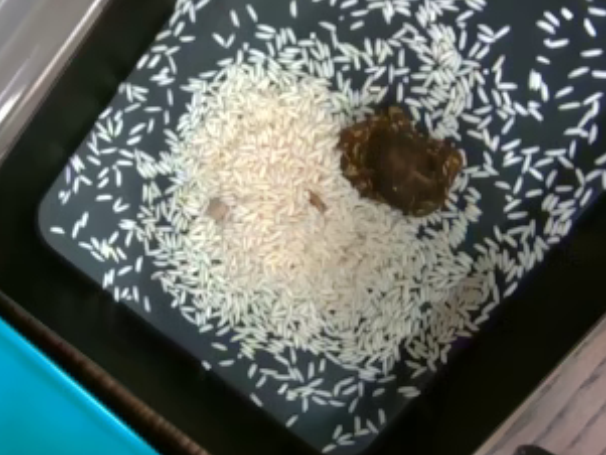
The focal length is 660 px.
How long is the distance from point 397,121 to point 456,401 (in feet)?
0.355

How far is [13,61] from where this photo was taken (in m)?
0.204

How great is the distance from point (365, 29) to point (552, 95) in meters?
0.070

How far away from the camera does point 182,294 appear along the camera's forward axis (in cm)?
25.8

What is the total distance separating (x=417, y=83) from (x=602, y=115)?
0.065 meters

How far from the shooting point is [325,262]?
0.842 ft

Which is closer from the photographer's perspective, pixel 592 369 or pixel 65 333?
pixel 65 333

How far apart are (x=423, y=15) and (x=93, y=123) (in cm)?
12.8

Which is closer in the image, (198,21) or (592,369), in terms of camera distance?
(198,21)

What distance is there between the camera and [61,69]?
234mm

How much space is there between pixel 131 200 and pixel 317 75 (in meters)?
0.085

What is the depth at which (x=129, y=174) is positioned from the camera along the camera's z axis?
251 mm

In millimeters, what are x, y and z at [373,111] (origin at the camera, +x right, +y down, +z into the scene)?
(25, -43, 250)

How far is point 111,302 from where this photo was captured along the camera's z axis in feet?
0.847

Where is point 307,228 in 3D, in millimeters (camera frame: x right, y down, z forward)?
(1, 0, 254)

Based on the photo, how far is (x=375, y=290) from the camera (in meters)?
0.259

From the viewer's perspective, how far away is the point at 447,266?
0.847ft

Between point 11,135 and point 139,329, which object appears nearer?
point 11,135

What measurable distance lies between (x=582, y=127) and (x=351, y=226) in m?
0.087

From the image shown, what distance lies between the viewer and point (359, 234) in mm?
255

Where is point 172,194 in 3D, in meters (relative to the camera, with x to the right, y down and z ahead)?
(-0.051, -0.013, 0.252)
